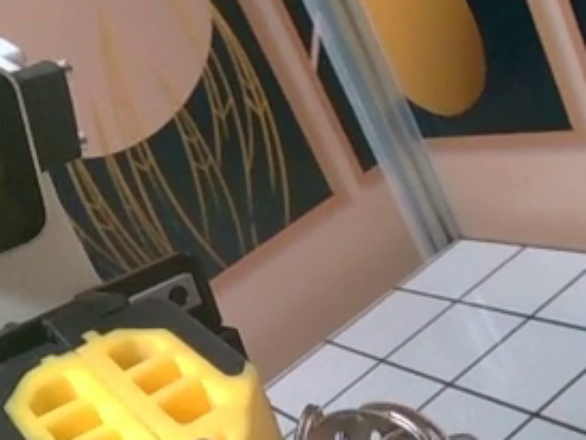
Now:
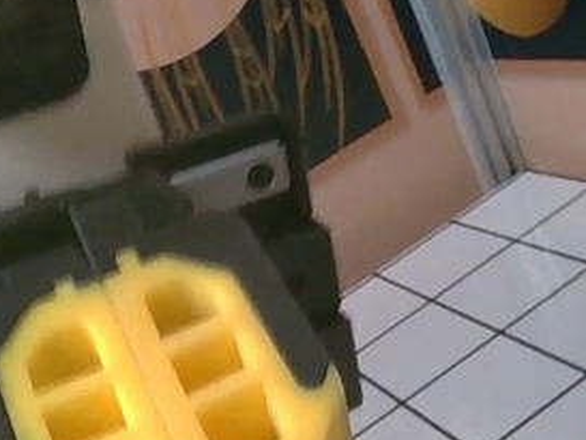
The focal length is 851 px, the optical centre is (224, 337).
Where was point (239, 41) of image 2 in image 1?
[187, 129]
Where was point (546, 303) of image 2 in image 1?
[489, 355]
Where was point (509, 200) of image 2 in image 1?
[448, 266]
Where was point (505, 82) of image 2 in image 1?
[435, 158]
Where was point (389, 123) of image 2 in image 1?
[331, 199]
